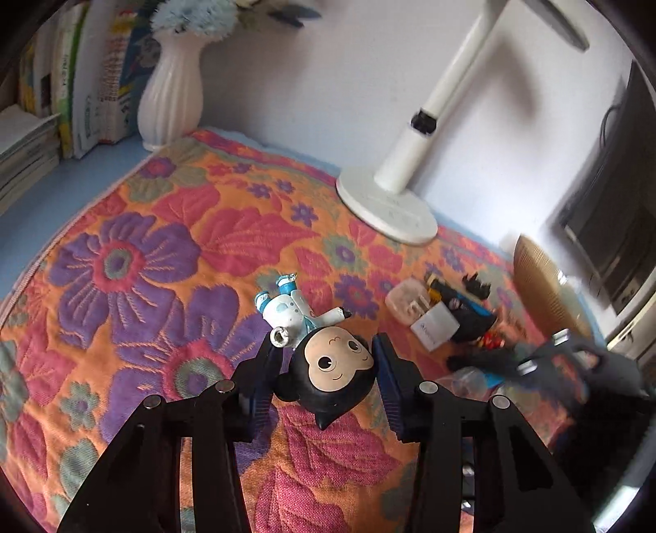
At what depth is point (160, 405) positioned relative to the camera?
0.060 meters

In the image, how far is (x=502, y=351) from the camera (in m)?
0.190

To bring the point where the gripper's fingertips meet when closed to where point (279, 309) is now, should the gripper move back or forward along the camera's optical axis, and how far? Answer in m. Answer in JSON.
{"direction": "back", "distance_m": 0.020}

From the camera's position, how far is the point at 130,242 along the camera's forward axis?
140 mm

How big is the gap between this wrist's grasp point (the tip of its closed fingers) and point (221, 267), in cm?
8.9

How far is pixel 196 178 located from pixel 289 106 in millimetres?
218

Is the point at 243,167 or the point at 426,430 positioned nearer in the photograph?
the point at 426,430

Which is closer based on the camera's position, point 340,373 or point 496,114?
point 340,373

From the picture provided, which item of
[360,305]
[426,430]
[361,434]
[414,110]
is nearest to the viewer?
[426,430]

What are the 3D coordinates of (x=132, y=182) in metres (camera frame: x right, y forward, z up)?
(-0.187, 0.180, 0.089)

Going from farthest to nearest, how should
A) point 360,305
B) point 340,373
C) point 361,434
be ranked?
1. point 360,305
2. point 361,434
3. point 340,373

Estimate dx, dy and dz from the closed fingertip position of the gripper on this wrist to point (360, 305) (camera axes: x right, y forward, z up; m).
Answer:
(0.028, 0.064, 0.010)

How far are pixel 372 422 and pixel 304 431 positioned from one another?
4.3cm

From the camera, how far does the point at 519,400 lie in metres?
0.169

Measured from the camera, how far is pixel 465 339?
0.644 ft

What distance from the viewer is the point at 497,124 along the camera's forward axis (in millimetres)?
314

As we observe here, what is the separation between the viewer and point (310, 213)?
0.822 ft

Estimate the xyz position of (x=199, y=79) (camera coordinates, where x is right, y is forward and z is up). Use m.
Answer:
(-0.164, 0.223, 0.253)

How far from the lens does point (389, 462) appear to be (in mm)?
115

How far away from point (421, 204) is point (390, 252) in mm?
156

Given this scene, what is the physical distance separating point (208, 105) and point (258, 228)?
31.4cm

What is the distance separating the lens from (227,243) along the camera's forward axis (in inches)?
7.13

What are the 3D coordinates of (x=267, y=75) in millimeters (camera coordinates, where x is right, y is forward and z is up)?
(-91, 298, 313)

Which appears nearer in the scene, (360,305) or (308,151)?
(360,305)

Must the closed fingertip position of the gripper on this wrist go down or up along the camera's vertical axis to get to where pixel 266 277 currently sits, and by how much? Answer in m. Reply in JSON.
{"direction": "up", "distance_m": 0.033}

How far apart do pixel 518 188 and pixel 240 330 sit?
56.2 centimetres

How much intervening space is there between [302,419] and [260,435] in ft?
0.082
